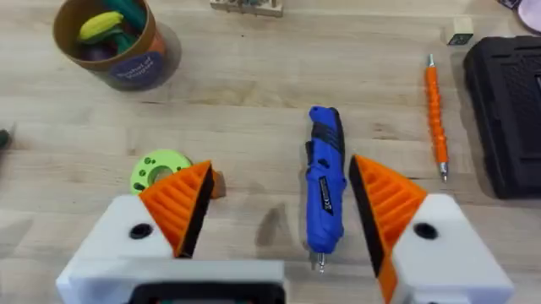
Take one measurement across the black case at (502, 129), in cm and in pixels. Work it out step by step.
Physical span: about 23.0 cm
Edge pixels: (502, 37), (502, 198)
Apparent span = 198 - 37 = 161 px
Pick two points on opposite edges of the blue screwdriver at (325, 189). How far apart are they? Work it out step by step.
Physical span: about 20.0 cm
Edge pixels: (325, 107), (326, 253)
Apparent span = sqrt((326 - 325)^2 + (253 - 107)^2) = 146 px
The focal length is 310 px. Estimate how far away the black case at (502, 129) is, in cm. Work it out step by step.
Depth = focal length * physical span / apparent span = 310 * 23.0 / 161 = 44.3 cm
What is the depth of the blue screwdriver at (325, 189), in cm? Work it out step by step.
Depth = focal length * physical span / apparent span = 310 * 20.0 / 146 = 42.5 cm
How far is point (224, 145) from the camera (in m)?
0.472
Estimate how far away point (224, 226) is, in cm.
43.5
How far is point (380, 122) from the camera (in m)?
0.476
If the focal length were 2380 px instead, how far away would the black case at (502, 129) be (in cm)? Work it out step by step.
Depth = focal length * physical span / apparent span = 2380 * 23.0 / 161 = 340.0 cm
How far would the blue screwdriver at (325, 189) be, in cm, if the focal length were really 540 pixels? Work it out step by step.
Depth = focal length * physical span / apparent span = 540 * 20.0 / 146 = 74.0 cm
